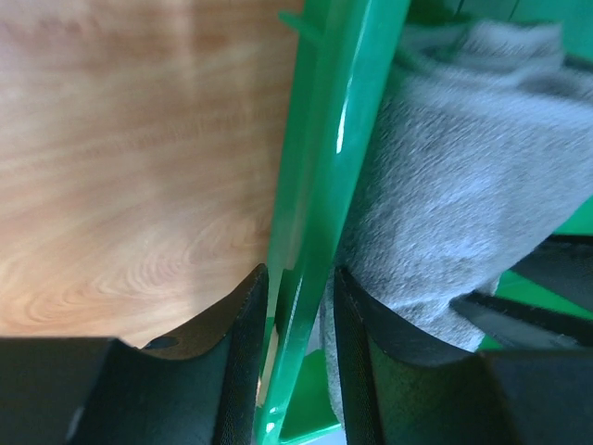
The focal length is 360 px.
distance gripper fingertips→the grey towel @ (x=463, y=186) (centimetres)?
7 centimetres.
